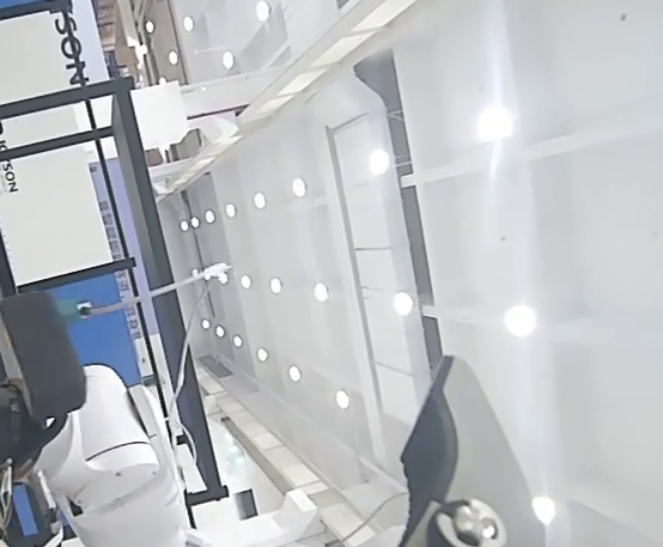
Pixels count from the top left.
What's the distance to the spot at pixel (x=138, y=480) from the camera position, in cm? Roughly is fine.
42 centimetres
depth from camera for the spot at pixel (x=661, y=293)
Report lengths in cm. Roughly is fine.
477 centimetres
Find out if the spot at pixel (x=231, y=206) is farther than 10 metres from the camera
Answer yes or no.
no
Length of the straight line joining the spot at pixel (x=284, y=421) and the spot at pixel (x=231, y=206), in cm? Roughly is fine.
289 centimetres
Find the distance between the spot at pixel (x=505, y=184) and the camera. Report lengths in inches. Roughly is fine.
215 inches
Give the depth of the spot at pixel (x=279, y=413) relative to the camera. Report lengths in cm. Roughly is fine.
737 centimetres
